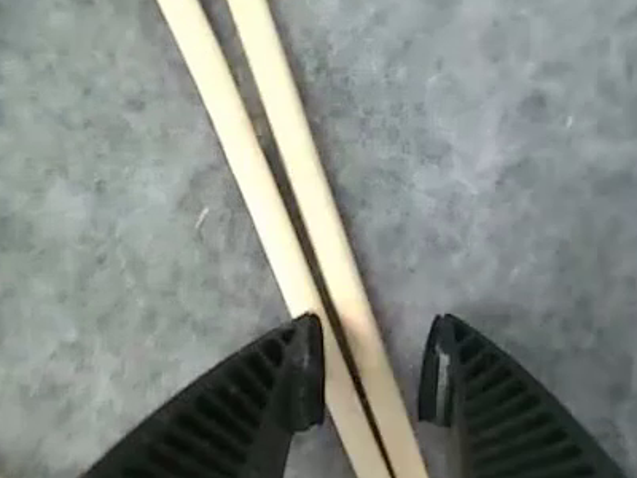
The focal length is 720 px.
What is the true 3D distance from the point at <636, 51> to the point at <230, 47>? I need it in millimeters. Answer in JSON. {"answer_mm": 70}
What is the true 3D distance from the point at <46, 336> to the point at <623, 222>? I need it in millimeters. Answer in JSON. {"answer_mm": 102}
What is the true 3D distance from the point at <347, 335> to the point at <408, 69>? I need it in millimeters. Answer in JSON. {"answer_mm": 47}
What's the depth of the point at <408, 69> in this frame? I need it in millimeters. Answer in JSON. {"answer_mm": 119}
